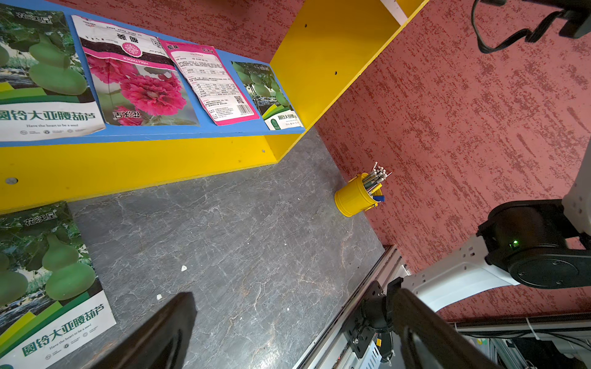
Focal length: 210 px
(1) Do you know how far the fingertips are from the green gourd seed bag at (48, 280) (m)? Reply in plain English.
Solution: The straight-line distance between the gripper tips and the green gourd seed bag at (48, 280) is 0.347 m.
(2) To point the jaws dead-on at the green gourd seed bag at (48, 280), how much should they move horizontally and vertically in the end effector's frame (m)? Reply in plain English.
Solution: In the gripper's frame, pointing the fingers straight at the green gourd seed bag at (48, 280) calls for a shift of 0.302 m left and 0.127 m down.
